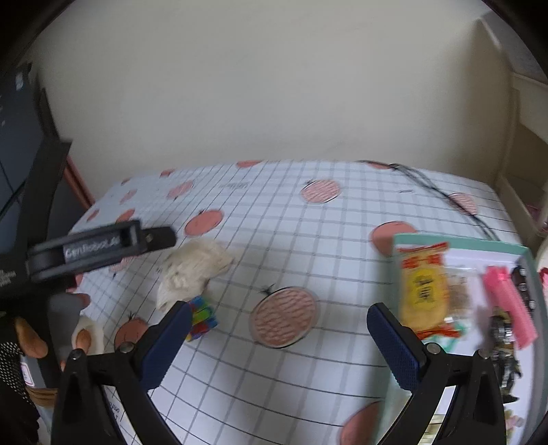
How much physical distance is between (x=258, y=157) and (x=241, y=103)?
0.15 metres

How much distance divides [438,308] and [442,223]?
17.9 cm

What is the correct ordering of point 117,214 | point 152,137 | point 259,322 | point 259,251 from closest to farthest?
point 259,322, point 259,251, point 117,214, point 152,137

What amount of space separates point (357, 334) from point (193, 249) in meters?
0.19

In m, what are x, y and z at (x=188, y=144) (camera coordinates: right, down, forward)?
(-0.269, -0.292, 0.549)

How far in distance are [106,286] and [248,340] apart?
28.3 cm

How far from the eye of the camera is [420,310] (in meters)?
0.12

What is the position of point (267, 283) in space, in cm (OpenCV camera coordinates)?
(-1.1, 4.6, 22.6)

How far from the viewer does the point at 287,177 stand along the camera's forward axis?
37.1cm

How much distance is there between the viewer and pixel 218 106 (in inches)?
17.13

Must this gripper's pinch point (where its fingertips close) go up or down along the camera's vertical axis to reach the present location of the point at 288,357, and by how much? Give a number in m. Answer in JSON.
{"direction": "down", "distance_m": 0.066}

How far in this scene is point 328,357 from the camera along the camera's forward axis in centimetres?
15.9

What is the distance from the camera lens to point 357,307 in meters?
0.18

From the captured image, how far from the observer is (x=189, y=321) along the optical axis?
95mm

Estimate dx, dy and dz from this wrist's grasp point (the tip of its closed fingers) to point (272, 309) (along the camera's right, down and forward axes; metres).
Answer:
(-0.006, 0.032, 0.073)

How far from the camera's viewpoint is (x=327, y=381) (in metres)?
0.14

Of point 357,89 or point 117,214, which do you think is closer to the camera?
point 357,89

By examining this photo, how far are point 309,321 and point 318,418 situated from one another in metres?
0.09

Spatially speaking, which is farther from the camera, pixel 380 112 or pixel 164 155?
pixel 164 155

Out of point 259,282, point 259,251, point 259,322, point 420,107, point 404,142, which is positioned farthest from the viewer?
point 404,142

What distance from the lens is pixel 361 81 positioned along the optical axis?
30.3 cm

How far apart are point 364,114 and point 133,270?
1.717 ft

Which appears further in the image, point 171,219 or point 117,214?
point 117,214

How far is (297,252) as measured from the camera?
248mm

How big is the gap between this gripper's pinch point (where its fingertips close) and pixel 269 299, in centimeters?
8.7

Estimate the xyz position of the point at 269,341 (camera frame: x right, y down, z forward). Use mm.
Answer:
(-7, 93, 180)

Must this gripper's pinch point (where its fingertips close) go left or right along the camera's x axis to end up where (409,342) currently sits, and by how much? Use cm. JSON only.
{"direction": "right", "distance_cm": 5.2}
